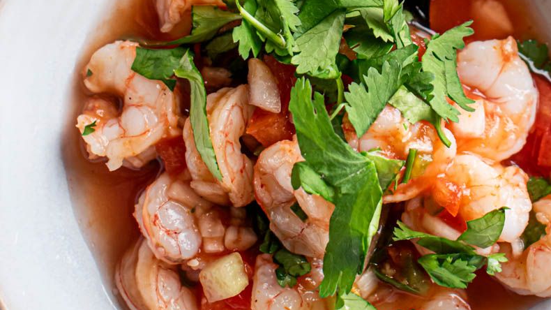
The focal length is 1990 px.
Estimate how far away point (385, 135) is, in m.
0.46
